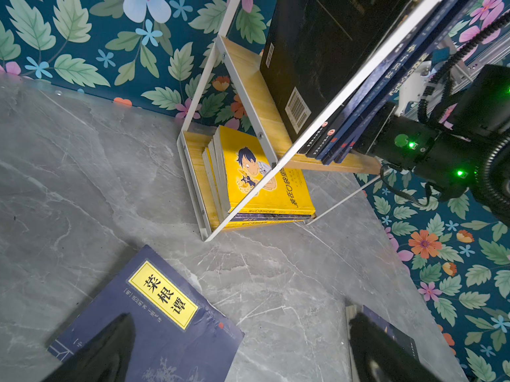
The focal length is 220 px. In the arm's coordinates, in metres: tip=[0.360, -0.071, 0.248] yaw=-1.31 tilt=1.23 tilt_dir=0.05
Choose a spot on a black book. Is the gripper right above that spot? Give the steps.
Black book: pixel (323, 36)
Going straight down, the gripper lands at: (135, 375)
Offset right in the image ≈ 0.044 m
Offset up in the image ≈ 0.216 m
Image right, in the arm's axes = (cos(yaw), sin(yaw)) = (cos(-1.31), sin(-1.31)) = (0.258, -0.966)
Image up, in the arm's axes = (-sin(yaw), cos(yaw)) = (0.966, 0.258)
Move = offset right * image right + offset up * image up = 0.044 * (0.258, -0.966) + 0.216 * (0.966, 0.258) = (0.220, 0.013) m
Target = tip + move = (0.360, -0.071) + (0.220, 0.013) = (0.580, -0.058) m
Length of the move = sqrt(0.220^2 + 0.013^2) = 0.220 m
Lined up (within 0.02 m)? 0.220 >= 0.02, so no
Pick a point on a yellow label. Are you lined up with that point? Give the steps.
Yellow label: pixel (147, 279)
Going straight down, the gripper lands at: (135, 375)
Offset right in the image ≈ -0.016 m, ignoring height (the point only appears right of the landing spot because of the viewpoint)
Offset up in the image ≈ 0.091 m
Image right, in the arm's axes = (cos(yaw), sin(yaw)) = (cos(-1.31), sin(-1.31)) = (0.258, -0.966)
Image up, in the arm's axes = (-sin(yaw), cos(yaw)) = (0.966, 0.258)
Move = offset right * image right + offset up * image up = -0.016 * (0.258, -0.966) + 0.091 * (0.966, 0.258) = (0.084, 0.039) m
Target = tip + move = (0.360, -0.071) + (0.084, 0.039) = (0.444, -0.032) m
Length of the move = sqrt(0.084^2 + 0.039^2) = 0.093 m
Lined up (within 0.02 m)? 0.093 >= 0.02, so no
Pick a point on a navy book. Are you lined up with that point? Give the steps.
Navy book: pixel (187, 338)
Going straight down, the gripper lands at: (135, 375)
Offset right in the image ≈ 0.050 m
Offset up in the image ≈ 0.036 m
Image right, in the arm's axes = (cos(yaw), sin(yaw)) = (cos(-1.31), sin(-1.31)) = (0.258, -0.966)
Image up, in the arm's axes = (-sin(yaw), cos(yaw)) = (0.966, 0.258)
Move = offset right * image right + offset up * image up = 0.050 * (0.258, -0.966) + 0.036 * (0.966, 0.258) = (0.048, -0.039) m
Target = tip + move = (0.360, -0.071) + (0.048, -0.039) = (0.408, -0.110) m
Length of the move = sqrt(0.048^2 + (-0.039)^2) = 0.062 m
Lined up (within 0.02 m)? 0.062 >= 0.02, so no
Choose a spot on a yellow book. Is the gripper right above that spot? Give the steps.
Yellow book: pixel (242, 166)
Going straight down, the gripper lands at: (135, 375)
Offset right in the image ≈ 0.079 m
Offset up in the image ≈ 0.270 m
Image right, in the arm's axes = (cos(yaw), sin(yaw)) = (cos(-1.31), sin(-1.31)) = (0.258, -0.966)
Image up, in the arm's axes = (-sin(yaw), cos(yaw)) = (0.966, 0.258)
Move = offset right * image right + offset up * image up = 0.079 * (0.258, -0.966) + 0.270 * (0.966, 0.258) = (0.281, -0.007) m
Target = tip + move = (0.360, -0.071) + (0.281, -0.007) = (0.641, -0.078) m
Length of the move = sqrt(0.281^2 + (-0.007)^2) = 0.281 m
Lined up (within 0.02 m)? 0.281 >= 0.02, so no
